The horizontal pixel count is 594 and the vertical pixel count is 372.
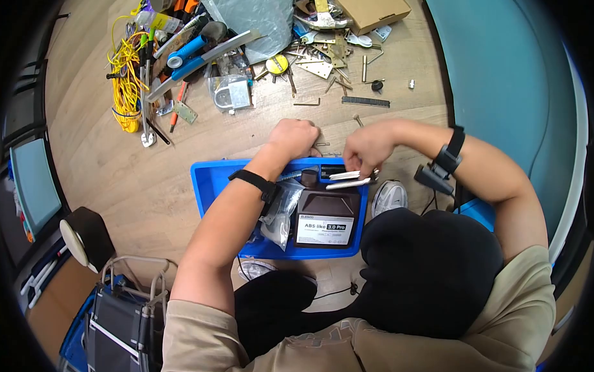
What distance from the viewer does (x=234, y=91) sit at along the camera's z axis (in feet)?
1.378

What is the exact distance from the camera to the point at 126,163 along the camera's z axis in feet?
1.743

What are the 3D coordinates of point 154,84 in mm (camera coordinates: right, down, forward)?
(-384, -277, 378)

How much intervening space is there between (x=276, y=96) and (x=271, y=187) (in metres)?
0.253

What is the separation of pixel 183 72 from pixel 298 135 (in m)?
0.322

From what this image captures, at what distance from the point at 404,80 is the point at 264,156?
423 mm

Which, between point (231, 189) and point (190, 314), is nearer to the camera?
point (190, 314)

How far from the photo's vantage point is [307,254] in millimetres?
556

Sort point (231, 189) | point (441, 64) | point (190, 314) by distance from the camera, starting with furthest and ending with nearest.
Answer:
point (441, 64)
point (231, 189)
point (190, 314)

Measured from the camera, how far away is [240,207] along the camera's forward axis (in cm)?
28.5

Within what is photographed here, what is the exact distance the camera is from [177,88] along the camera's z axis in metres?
0.435

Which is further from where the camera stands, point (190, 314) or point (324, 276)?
point (324, 276)

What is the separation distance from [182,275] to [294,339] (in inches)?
7.16

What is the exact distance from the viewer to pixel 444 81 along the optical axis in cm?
39.8

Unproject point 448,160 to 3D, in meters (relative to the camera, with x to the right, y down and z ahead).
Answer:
(0.217, -0.037, 0.220)

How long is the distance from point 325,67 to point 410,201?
469 mm

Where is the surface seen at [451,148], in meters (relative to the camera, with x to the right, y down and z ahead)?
(0.221, -0.055, 0.216)

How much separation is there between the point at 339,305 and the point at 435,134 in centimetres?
80.9

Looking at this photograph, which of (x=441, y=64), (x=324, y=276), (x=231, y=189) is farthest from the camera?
(x=324, y=276)

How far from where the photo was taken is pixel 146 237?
64.7 cm

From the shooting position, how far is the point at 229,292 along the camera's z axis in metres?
0.242

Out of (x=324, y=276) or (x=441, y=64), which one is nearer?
(x=441, y=64)

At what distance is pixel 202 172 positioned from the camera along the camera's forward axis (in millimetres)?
485
